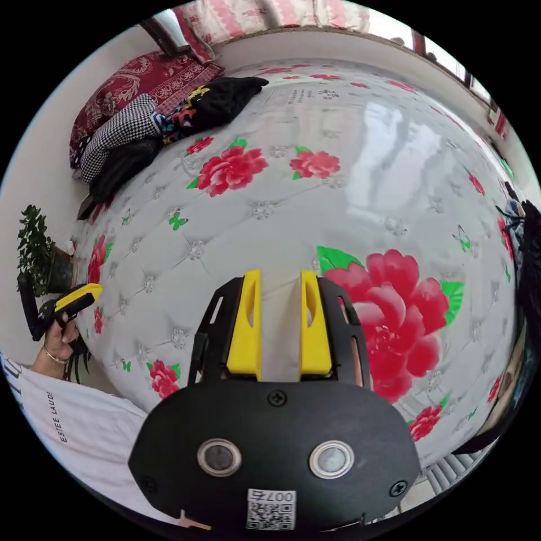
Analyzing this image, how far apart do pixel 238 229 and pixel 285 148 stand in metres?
0.228

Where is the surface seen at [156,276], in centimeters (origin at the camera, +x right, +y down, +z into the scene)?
(-24.8, -0.1, 28.9)

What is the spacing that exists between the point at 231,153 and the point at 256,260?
1.015ft

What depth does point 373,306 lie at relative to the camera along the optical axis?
19.4 centimetres

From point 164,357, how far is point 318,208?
0.396 m

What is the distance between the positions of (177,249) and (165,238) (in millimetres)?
57

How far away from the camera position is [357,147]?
0.842ft

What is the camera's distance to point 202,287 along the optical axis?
258mm

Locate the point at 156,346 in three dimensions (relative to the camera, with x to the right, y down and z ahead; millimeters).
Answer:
(-238, 141, 256)

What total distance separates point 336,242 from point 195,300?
0.819ft

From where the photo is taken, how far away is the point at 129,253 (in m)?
0.336

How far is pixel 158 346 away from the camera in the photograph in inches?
10.05

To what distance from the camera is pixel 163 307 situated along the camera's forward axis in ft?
0.883

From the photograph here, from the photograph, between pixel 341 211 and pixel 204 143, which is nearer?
pixel 341 211

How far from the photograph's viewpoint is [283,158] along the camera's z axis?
28.4 centimetres

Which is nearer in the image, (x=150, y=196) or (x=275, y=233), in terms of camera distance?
(x=275, y=233)

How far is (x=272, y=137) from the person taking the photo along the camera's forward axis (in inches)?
12.19

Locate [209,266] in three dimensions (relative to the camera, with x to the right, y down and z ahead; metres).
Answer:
(-0.108, -0.018, 0.263)

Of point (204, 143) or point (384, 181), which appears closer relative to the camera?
point (384, 181)

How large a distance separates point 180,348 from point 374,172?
503 millimetres

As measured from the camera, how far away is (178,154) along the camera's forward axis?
0.391m
